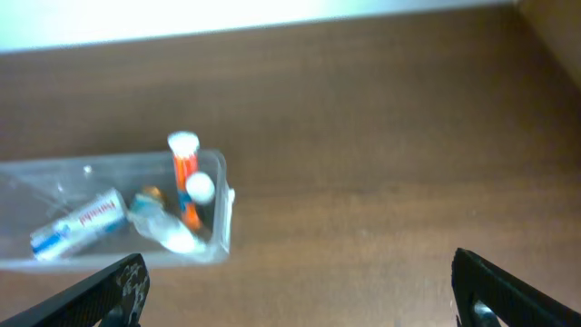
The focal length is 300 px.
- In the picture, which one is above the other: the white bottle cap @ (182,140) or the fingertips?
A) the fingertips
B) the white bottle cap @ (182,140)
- B)
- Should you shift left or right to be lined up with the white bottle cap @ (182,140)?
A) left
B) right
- A)
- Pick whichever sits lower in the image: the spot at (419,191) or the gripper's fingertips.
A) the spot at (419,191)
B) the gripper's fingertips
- B)
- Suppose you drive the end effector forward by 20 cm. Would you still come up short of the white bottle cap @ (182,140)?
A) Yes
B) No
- A)
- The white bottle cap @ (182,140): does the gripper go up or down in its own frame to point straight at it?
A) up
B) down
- B)
